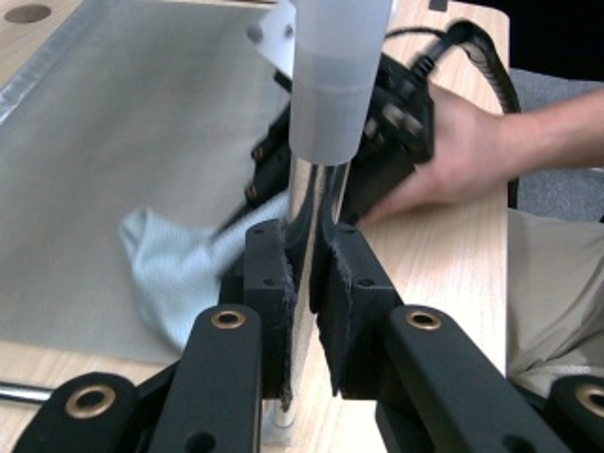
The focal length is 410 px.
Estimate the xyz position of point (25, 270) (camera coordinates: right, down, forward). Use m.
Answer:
(-0.169, 0.027, 0.235)

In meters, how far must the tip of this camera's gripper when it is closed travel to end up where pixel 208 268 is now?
0.11

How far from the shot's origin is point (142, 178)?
0.956ft

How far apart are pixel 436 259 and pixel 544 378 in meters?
0.15

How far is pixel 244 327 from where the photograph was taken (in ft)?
0.23

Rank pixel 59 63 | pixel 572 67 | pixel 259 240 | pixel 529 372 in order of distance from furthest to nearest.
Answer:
pixel 572 67 → pixel 59 63 → pixel 529 372 → pixel 259 240

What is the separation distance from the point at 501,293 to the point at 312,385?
0.13 m

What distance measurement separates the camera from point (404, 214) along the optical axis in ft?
0.97

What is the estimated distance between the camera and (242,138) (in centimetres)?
32.9

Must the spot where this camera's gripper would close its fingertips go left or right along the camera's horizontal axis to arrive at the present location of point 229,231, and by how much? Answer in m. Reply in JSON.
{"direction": "left", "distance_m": 0.039}

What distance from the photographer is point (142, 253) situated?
0.22 meters

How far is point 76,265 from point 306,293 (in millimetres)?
202

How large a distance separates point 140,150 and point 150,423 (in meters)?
0.28

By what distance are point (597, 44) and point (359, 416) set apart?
1.44 metres

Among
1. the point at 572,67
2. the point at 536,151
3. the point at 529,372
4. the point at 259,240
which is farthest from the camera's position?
the point at 572,67

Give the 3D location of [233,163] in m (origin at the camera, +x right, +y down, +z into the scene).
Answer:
(-0.053, -0.048, 0.311)

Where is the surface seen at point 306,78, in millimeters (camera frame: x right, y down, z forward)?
(1, -24, 68)

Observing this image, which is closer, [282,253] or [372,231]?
[282,253]

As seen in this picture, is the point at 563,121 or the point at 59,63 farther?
the point at 59,63

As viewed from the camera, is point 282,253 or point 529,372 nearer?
point 282,253

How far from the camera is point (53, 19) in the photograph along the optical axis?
0.43m

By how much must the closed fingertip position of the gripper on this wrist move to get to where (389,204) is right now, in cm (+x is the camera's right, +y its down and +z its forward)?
(5.1, -2.0, 12.8)

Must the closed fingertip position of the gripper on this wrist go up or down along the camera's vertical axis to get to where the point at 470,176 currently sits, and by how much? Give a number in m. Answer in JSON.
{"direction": "up", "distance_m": 0.036}

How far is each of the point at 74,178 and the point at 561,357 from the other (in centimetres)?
40.4

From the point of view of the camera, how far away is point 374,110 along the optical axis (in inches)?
7.25

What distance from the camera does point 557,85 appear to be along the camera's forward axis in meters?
1.65

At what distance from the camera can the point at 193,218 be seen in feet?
0.90
